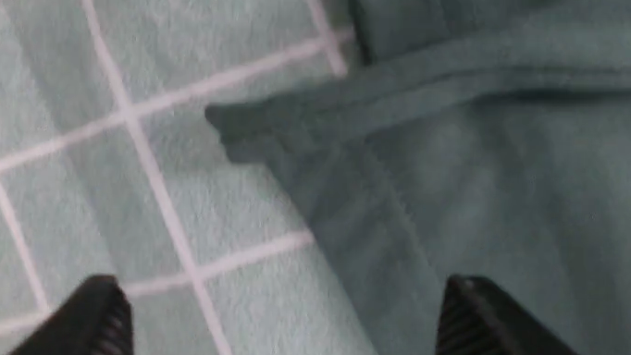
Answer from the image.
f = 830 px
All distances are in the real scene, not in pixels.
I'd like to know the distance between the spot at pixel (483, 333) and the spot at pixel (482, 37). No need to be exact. About 7 centimetres.
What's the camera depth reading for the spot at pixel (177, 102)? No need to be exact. About 18 centimetres.
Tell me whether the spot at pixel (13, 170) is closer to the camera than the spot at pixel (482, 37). No.
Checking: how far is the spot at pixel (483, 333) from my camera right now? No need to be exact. About 10 centimetres.
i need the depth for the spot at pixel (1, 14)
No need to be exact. About 19 centimetres.
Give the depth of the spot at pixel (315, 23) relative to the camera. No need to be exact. About 17 centimetres.
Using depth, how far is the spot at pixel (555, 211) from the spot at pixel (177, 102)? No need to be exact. About 8 centimetres.
